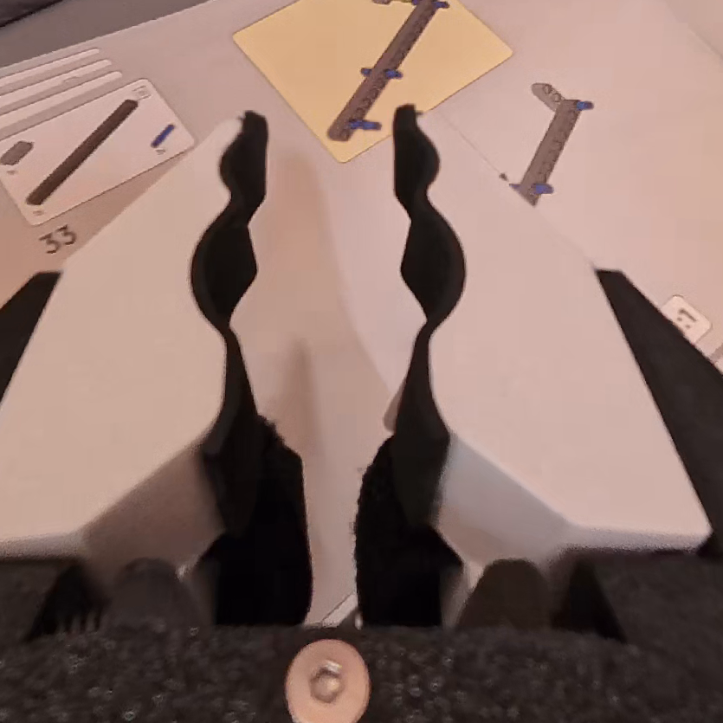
The camera's distance to the spot at (183, 689) comes out to 5.6cm.
The straight-line distance between the spot at (183, 689) and the spot at (489, 189) is 8.1cm.
A string stretched from the spot at (267, 686) to the spot at (133, 436) would measure 3.0cm.
